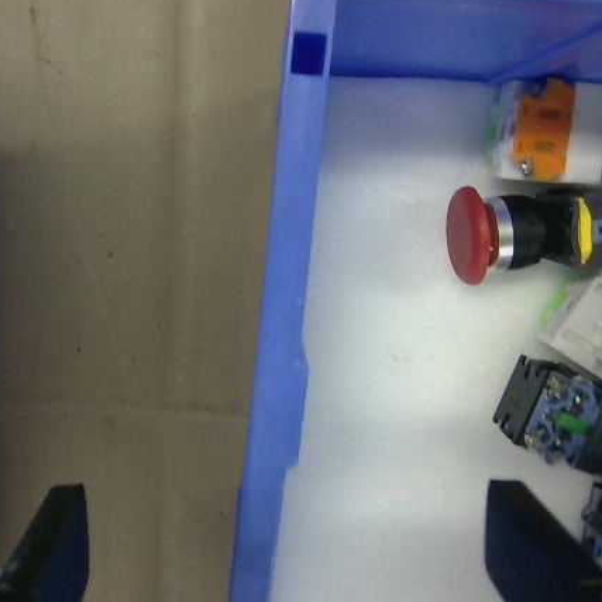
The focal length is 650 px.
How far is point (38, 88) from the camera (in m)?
0.297
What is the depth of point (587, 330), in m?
0.247
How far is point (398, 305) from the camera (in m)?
0.279
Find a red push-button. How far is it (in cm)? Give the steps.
Pixel: (480, 234)
Edges: (470, 186), (470, 284)
Size in pixels = 284 - 186 = 98 px
True size ≈ 3.7 cm
Distance = focal length × true size / size in pixels = 650 × 3.7 / 98 = 24.5 cm
